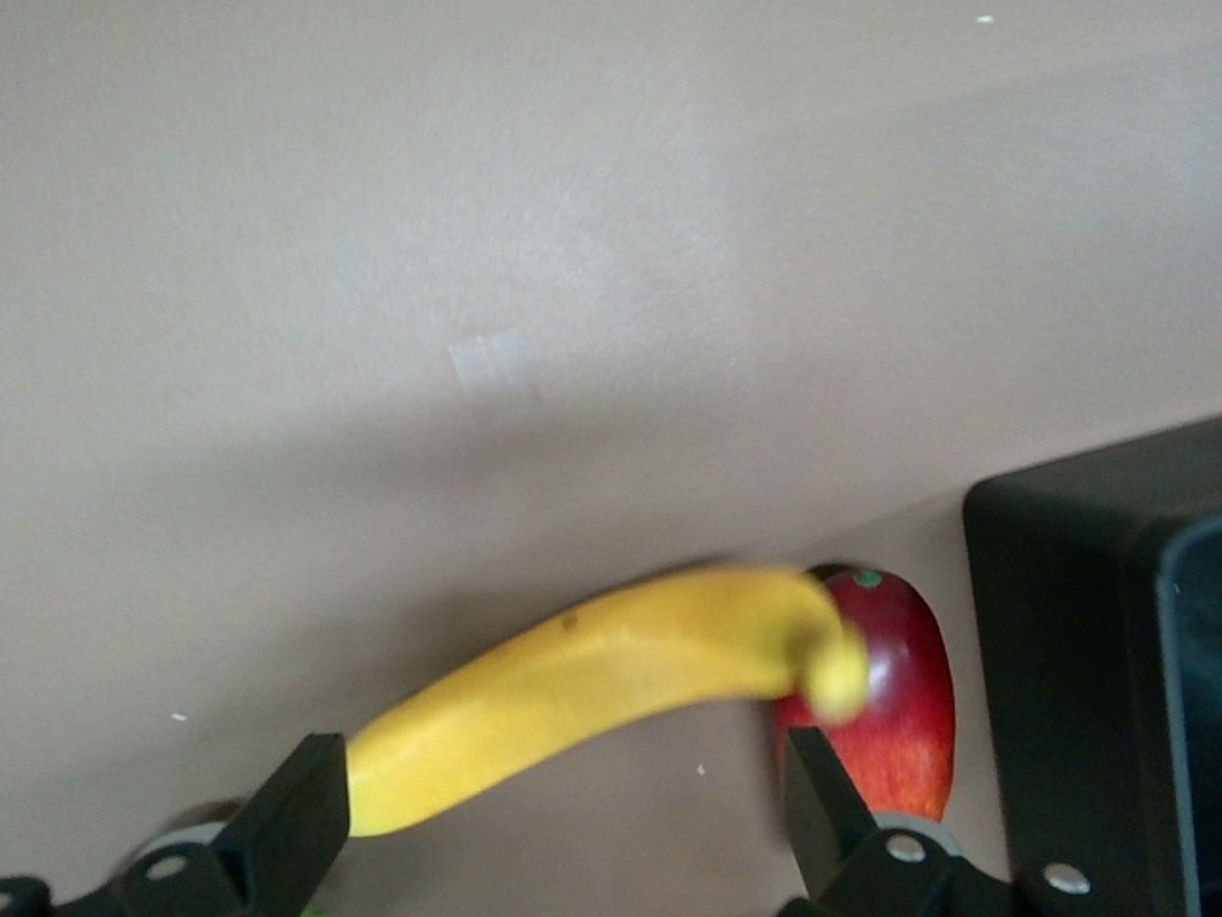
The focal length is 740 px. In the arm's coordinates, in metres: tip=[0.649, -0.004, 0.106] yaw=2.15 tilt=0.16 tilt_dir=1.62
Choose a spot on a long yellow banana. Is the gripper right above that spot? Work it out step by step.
Long yellow banana: pixel (590, 698)
Spot straight below the gripper: (547, 586)
Gap right in the picture ≈ 0.012 m
Gap up in the picture ≈ -0.028 m
Picture right, in the arm's axes = (cos(yaw), sin(yaw)) = (cos(2.15), sin(2.15)) = (-0.547, 0.837)
Picture up, in the arm's axes = (-sin(yaw), cos(yaw)) = (-0.837, -0.547)
Move = gap right × picture right + gap up × picture up = 0.012 × (-0.547, 0.837) + (-0.028) × (-0.837, -0.547) = (0.017, 0.025) m
Target = tip + move = (0.649, -0.004) + (0.017, 0.025) = (0.666, 0.021) m
Distance to move = √(0.017² + 0.025²) = 0.030 m
Lined up (within 0.02 m)? 0.030 ≥ 0.02, so no
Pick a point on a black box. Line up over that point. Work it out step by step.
Black box: pixel (1108, 669)
Spot straight below the gripper: (547, 586)
Gap right in the picture ≈ 0.165 m
Gap up in the picture ≈ -0.012 m
Picture right, in the arm's axes = (cos(yaw), sin(yaw)) = (cos(2.15), sin(2.15)) = (-0.547, 0.837)
Picture up, in the arm's axes = (-sin(yaw), cos(yaw)) = (-0.837, -0.547)
Move = gap right × picture right + gap up × picture up = 0.165 × (-0.547, 0.837) + (-0.012) × (-0.837, -0.547) = (-0.080, 0.145) m
Target = tip + move = (0.649, -0.004) + (-0.080, 0.145) = (0.569, 0.141) m
Distance to move = √((-0.080)² + 0.145²) = 0.166 m
Lined up already (within 0.02 m)? 0.166 ≥ 0.02, so no
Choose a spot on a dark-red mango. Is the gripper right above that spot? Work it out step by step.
Dark-red mango: pixel (890, 698)
Spot straight below the gripper: (547, 586)
Gap right in the picture ≈ 0.108 m
Gap up in the picture ≈ -0.027 m
Picture right, in the arm's axes = (cos(yaw), sin(yaw)) = (cos(2.15), sin(2.15)) = (-0.547, 0.837)
Picture up, in the arm's axes = (-sin(yaw), cos(yaw)) = (-0.837, -0.547)
Move = gap right × picture right + gap up × picture up = 0.108 × (-0.547, 0.837) + (-0.027) × (-0.837, -0.547) = (-0.036, 0.105) m
Target = tip + move = (0.649, -0.004) + (-0.036, 0.105) = (0.613, 0.101) m
Distance to move = √((-0.036)² + 0.105²) = 0.111 m
Lined up (within 0.02 m)? 0.111 ≥ 0.02, so no
